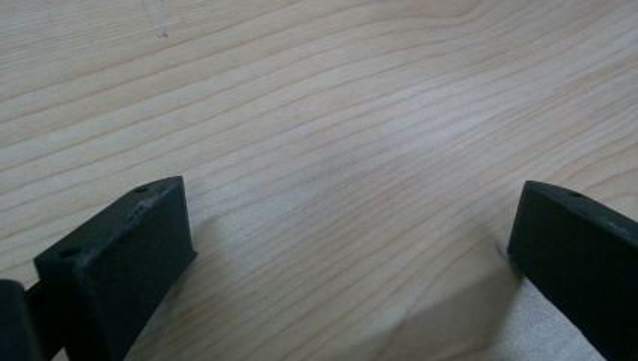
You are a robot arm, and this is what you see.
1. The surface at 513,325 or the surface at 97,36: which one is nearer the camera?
The surface at 513,325.
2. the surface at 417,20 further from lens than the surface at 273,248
Yes.
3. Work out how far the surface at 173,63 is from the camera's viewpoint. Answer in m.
0.125 m.
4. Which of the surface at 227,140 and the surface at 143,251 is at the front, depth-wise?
The surface at 143,251.
